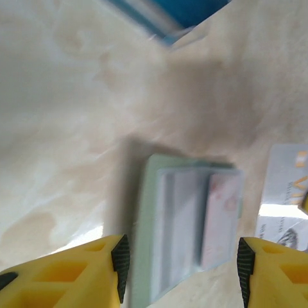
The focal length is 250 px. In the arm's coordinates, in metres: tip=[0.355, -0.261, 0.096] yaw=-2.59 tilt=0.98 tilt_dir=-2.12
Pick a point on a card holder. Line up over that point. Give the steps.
Card holder: at (180, 224)
Going straight down, the gripper lands at: (71, 210)
Offset right in the picture ≈ 0.087 m
Offset up in the picture ≈ -0.029 m
Picture right, in the arm's axes = (cos(yaw), sin(yaw)) = (cos(-2.59), sin(-2.59)) = (-0.852, -0.524)
Picture up, in the arm's axes = (-sin(yaw), cos(yaw)) = (0.524, -0.852)
Move = offset right * picture right + offset up * picture up = 0.087 * (-0.852, -0.524) + (-0.029) * (0.524, -0.852) = (-0.089, -0.021) m
Target = tip + move = (0.355, -0.261) + (-0.089, -0.021) = (0.266, -0.282) m
Length of the move = sqrt((-0.089)^2 + (-0.021)^2) = 0.091 m
Lined up to begin with (within 0.02 m)? 0.091 >= 0.02, so no
